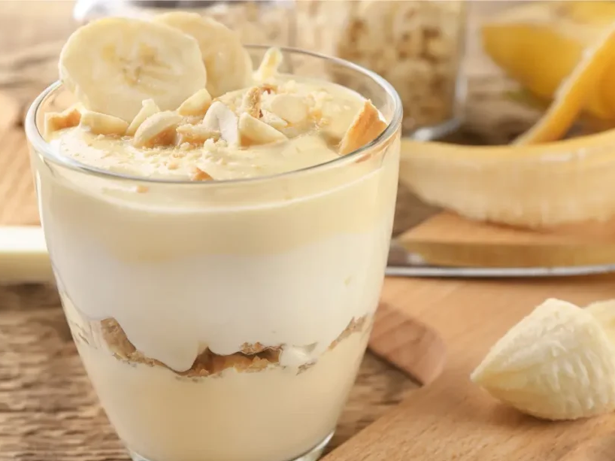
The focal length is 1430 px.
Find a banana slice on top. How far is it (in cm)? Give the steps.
Location: (131, 65)
Edge pixels: (59, 64), (205, 68)
Apparent size = √((205 − 59)² + (68 − 64)²) = 146 px
Physical size ≈ 3.4 cm
Distance = focal length × physical size ÷ apparent size = 1430 × 3.4 ÷ 146 = 33.3 cm
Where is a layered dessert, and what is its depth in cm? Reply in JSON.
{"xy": [214, 238], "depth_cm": 30.3}
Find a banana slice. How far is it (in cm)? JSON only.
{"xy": [555, 365], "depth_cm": 34.6}
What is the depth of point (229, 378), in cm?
32.3
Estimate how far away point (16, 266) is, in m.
0.415
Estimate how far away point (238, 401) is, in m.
0.329
